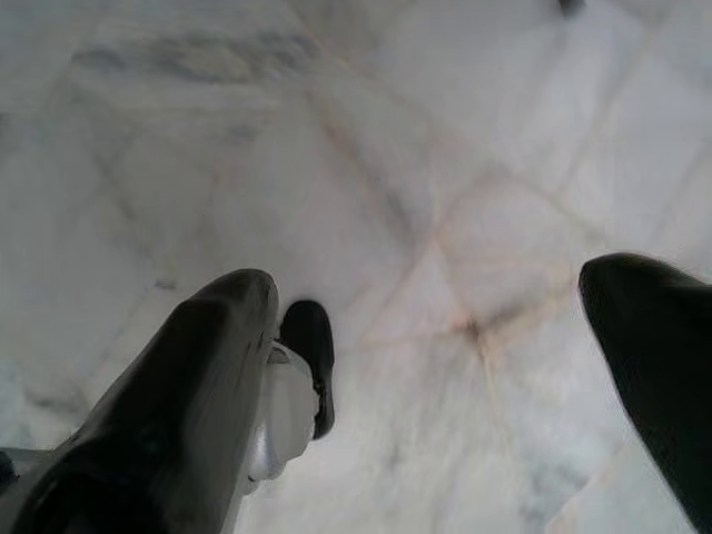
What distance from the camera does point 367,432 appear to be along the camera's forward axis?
2.059ft

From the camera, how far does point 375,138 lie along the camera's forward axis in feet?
2.09

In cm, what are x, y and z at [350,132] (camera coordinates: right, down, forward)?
(-0.8, -18.4, 63.8)

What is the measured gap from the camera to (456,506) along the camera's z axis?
2.029 ft

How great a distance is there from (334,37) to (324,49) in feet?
0.07

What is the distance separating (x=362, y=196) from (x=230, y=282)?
1.835ft

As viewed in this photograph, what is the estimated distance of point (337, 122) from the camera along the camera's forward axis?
0.64m

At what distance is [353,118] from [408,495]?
0.54 m

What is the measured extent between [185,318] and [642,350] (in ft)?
0.25

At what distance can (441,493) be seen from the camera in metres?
0.62

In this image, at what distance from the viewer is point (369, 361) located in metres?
0.63

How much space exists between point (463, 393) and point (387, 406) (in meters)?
0.11

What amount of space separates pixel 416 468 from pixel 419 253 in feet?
0.99

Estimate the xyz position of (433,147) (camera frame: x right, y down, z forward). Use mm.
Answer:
(108, -162, 632)

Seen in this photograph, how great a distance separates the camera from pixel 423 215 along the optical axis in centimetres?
63.1

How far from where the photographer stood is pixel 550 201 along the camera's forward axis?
625 millimetres

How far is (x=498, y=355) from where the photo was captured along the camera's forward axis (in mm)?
622

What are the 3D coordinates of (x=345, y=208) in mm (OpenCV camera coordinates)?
(-16, -76, 637)
